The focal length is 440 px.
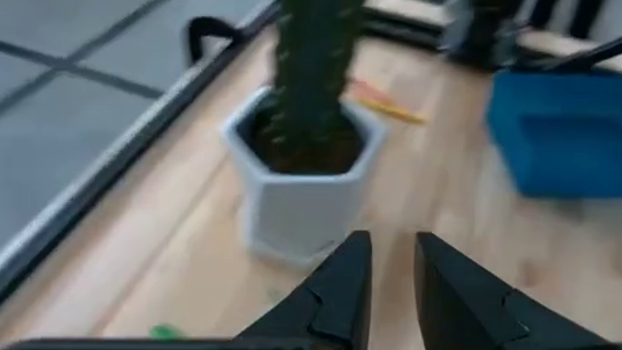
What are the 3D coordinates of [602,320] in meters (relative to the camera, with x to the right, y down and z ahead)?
(0.303, 0.153, 0.424)

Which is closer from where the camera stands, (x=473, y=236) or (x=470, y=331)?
(x=470, y=331)

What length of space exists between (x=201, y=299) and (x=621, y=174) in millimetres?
500

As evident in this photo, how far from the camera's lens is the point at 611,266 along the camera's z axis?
46.9cm

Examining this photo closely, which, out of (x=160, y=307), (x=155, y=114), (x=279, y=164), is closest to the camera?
(x=279, y=164)

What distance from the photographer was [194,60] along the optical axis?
738 mm

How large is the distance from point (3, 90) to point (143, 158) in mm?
1849

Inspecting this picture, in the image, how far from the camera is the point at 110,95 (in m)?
2.011

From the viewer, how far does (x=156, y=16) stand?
248.0 centimetres

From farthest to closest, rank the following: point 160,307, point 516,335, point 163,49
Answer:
point 163,49, point 160,307, point 516,335

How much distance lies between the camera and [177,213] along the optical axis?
507 millimetres

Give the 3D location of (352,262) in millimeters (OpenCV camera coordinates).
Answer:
(8, 17, 86)

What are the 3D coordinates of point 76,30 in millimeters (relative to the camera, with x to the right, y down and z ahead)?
(-1176, -731, 2354)

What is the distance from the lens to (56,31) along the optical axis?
7.660ft

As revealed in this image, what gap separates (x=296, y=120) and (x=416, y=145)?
0.929 feet

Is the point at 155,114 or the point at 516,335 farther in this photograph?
the point at 155,114

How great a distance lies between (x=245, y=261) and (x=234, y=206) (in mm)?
74

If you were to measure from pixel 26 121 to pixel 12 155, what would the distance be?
0.195 m

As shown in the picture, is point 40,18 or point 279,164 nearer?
point 279,164

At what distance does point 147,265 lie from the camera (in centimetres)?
46.2

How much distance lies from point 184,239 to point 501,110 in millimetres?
432

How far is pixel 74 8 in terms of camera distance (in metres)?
2.498

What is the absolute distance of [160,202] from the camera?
516 mm
